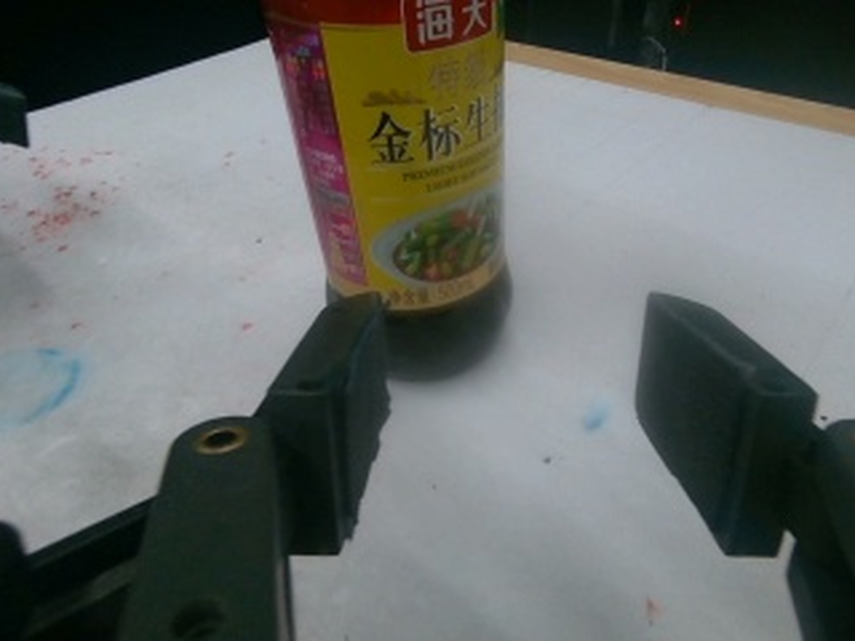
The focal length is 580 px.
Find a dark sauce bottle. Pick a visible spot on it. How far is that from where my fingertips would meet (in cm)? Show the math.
Where the fingertips would meet: at (512, 353), depth ≈ 11.2 cm
Dark sauce bottle: at (402, 172), depth ≈ 14.9 cm
Ahead = object depth - fingertip depth = 14.9 - 11.2 = 3.7 cm
Right of the fingertips ≈ -2.5 cm
Down from the fingertips ≈ -4.4 cm
Distance = sqrt(ahead^2 + right^2 + down^2) = sqrt(3.7^2 + (-2.5)^2 + (-4.4)^2) = 6.3 cm
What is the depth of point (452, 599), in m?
0.147
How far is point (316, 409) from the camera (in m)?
0.073
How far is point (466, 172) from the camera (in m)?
0.156
